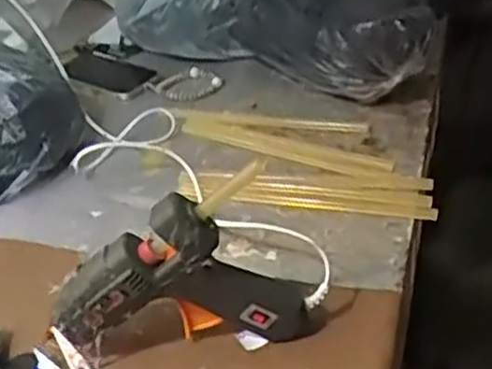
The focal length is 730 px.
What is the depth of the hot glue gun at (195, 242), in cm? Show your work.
Edge pixels: (54, 301), (308, 301)
True size ≈ 19.6 cm
Size in pixels = 308 - 54 = 254 px
Distance = focal length * true size / size in pixels = 730 * 19.6 / 254 = 56.3 cm
